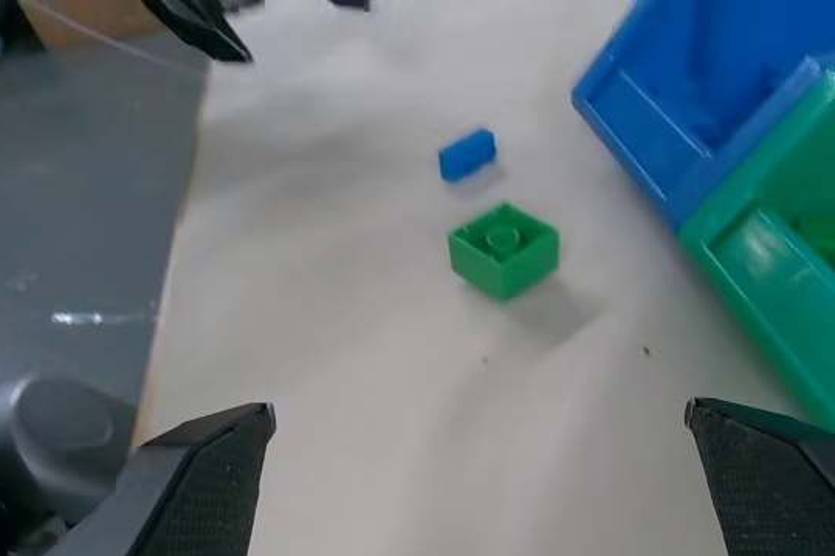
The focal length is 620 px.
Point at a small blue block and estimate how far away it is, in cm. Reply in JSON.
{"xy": [474, 151], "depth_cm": 30.8}
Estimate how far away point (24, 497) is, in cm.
37.1
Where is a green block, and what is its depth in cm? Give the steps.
Location: (502, 251)
Edge pixels: (462, 276), (550, 226)
Size in pixels = sqrt((550 - 462)**2 + (276 - 226)**2) = 101 px
Physical size ~ 4.0 cm
Depth = focal length * physical size / size in pixels = 620 * 4.0 / 101 = 24.6 cm
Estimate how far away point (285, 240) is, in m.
0.305
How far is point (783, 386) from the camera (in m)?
0.201
